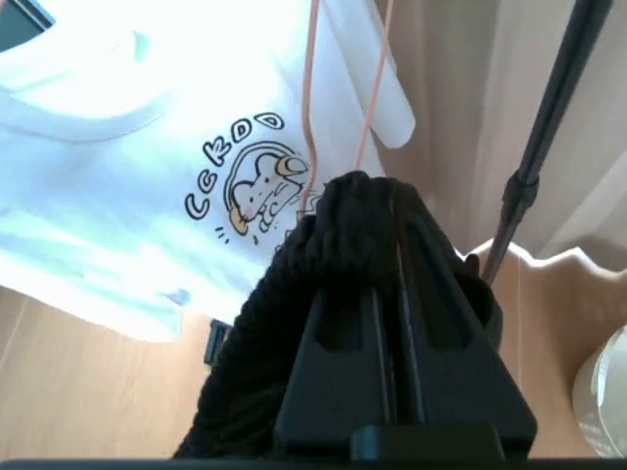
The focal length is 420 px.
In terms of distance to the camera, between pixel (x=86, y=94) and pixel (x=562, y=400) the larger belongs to pixel (x=562, y=400).
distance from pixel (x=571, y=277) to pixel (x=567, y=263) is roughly 4.4 cm
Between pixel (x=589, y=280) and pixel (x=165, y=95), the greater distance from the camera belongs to pixel (x=589, y=280).
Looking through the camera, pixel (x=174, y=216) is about 50.3 cm away.
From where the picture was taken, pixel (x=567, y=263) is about 117.8 cm away.
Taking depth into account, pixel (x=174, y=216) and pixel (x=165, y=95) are 14.7 cm apart.
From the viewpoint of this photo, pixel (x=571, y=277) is 115.9 cm away.
